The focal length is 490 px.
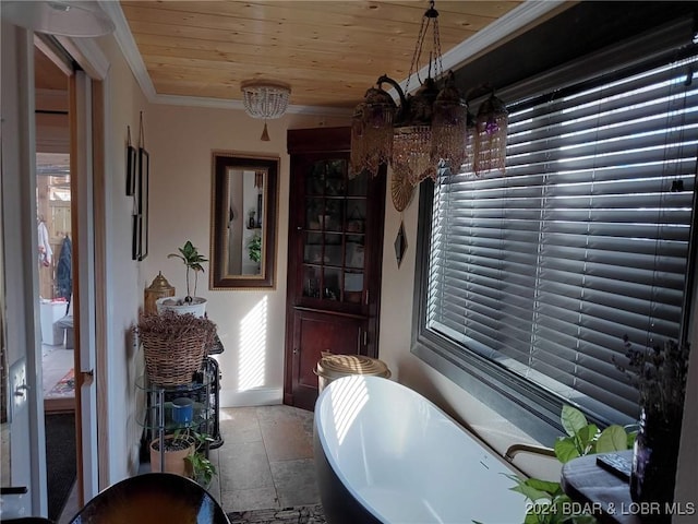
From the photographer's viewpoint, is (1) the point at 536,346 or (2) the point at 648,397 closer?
(2) the point at 648,397

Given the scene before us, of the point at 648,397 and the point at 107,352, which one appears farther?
the point at 107,352

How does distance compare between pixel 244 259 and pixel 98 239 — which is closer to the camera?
pixel 98 239

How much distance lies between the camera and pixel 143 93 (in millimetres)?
3197

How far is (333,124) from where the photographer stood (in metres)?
3.87

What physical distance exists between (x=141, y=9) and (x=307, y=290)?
232 centimetres

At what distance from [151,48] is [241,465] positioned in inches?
97.0

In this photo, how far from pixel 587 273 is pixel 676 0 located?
2.70 ft

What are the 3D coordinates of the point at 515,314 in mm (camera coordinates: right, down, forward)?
(706, 225, 2076)

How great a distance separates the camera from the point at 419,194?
9.62 feet

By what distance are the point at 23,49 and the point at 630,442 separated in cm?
171

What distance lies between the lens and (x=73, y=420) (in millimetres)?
3482

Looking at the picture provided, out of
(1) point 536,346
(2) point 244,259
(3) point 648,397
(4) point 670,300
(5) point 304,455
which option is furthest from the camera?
(2) point 244,259

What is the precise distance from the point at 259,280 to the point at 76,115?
2.14 m

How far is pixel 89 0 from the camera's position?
0.94 m

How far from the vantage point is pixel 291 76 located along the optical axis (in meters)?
2.93

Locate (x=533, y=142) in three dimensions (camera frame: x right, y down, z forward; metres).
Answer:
(0.74, -0.48, 1.96)

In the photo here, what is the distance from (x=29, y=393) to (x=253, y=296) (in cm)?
276

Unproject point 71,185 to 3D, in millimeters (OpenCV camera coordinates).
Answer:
(-1113, -308, 1960)

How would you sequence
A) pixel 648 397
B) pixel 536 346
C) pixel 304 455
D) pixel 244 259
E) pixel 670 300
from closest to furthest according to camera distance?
pixel 648 397
pixel 670 300
pixel 536 346
pixel 304 455
pixel 244 259

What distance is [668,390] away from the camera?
0.90m

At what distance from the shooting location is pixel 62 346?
415cm

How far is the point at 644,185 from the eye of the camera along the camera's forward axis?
4.79ft
